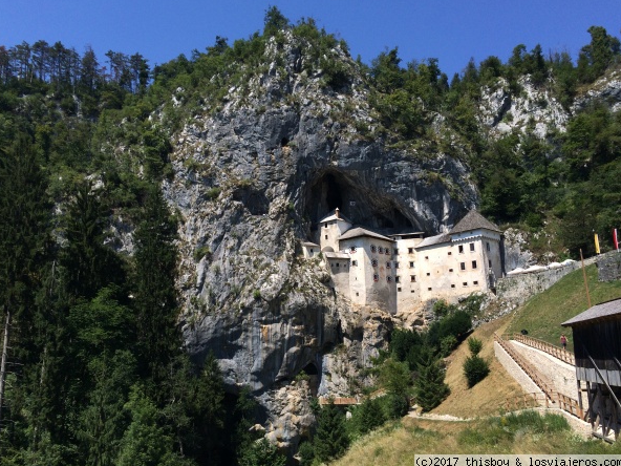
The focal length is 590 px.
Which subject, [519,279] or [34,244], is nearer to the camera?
[34,244]

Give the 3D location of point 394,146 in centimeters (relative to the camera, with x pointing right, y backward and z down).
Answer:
(904, -6366, -927)

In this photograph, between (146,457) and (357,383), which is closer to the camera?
(146,457)

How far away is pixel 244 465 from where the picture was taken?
1948 inches

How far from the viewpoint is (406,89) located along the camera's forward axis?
74.8 meters

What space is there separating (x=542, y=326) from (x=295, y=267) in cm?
2489

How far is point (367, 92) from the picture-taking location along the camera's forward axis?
68310 mm

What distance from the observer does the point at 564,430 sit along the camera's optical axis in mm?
23634

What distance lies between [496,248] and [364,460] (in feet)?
114

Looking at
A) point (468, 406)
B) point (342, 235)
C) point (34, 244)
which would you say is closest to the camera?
point (468, 406)

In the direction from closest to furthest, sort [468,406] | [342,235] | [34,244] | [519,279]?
[468,406] → [34,244] → [519,279] → [342,235]

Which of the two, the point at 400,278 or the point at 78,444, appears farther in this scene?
the point at 400,278

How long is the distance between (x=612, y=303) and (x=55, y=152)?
224ft

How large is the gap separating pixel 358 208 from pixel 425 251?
9.39m

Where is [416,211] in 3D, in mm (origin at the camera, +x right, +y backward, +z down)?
(11291, -63049, -2282)

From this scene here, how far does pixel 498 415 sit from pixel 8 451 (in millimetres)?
29110

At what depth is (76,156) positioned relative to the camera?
7132 cm

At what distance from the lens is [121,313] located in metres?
46.8

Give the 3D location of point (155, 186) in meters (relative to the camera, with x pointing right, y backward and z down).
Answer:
(-15.87, -60.94, -4.79)

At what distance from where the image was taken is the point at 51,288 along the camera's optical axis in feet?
137

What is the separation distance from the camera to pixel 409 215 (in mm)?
64017

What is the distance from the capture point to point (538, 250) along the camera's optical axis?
194ft

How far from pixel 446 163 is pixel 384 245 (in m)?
11.7
